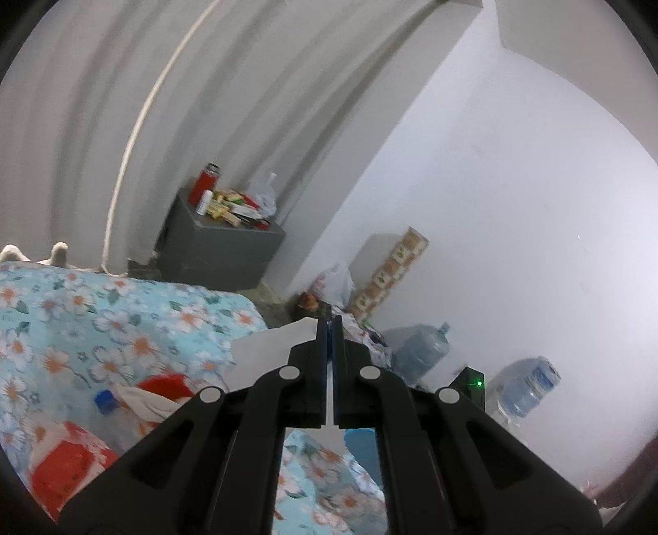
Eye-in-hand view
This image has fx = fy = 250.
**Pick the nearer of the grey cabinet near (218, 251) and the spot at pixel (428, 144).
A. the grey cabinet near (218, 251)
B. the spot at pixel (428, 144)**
A

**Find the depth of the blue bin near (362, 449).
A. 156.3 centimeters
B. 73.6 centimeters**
B

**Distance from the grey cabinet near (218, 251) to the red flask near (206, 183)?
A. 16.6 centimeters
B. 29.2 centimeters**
B

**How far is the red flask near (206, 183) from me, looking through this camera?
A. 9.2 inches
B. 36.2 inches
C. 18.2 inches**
B

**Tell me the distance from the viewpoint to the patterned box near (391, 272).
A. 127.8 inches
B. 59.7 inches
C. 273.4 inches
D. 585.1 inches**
B

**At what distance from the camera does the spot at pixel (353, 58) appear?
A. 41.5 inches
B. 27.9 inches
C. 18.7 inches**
A

